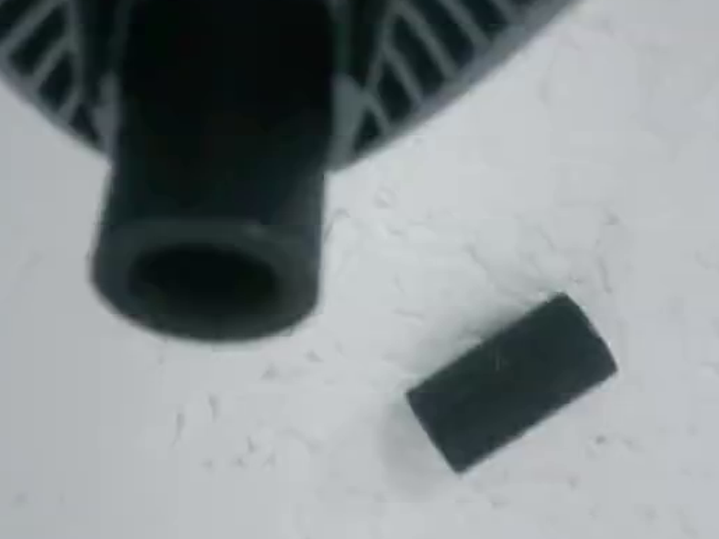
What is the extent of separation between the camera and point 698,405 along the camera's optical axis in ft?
0.686

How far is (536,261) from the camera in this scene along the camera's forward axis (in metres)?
0.227

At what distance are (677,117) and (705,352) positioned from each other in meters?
0.082

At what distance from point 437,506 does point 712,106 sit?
0.169 m

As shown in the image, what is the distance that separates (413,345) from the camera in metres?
0.229

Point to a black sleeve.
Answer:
(215, 198)

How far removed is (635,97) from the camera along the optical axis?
22.9 cm

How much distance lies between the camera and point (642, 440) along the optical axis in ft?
0.689

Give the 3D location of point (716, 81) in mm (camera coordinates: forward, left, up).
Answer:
(224, -126, 66)

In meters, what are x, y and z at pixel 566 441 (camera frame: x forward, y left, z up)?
(0.214, -0.069, -0.058)

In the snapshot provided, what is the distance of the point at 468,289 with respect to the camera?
0.753ft

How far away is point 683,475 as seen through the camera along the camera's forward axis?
0.206 m

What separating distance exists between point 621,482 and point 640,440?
0.015 meters

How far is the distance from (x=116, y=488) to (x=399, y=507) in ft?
0.350

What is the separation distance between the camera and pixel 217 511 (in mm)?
232
